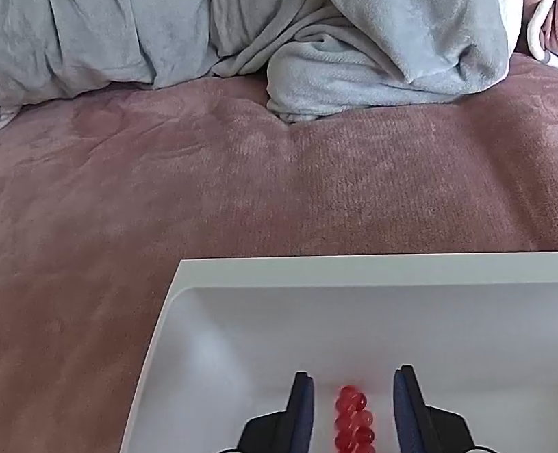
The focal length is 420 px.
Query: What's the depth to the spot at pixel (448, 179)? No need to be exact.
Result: The spot at pixel (448, 179) sits about 31 cm away.
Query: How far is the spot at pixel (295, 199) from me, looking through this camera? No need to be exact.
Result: About 34 cm from the camera.
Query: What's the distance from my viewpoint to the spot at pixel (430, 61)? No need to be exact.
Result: Maybe 37 cm.
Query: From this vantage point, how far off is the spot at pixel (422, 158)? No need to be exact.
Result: 34 cm or so.
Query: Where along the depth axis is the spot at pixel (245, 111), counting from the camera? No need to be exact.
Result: Roughly 47 cm.
